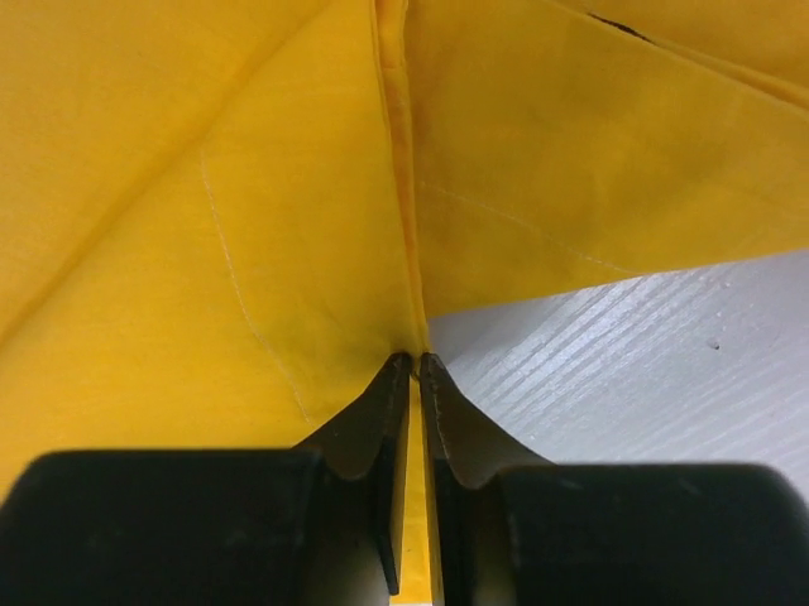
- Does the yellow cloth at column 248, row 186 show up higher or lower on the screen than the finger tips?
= Higher.
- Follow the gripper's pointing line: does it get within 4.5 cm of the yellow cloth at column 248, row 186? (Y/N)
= N.
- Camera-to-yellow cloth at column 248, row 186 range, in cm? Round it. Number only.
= 13
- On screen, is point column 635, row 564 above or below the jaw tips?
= Below.
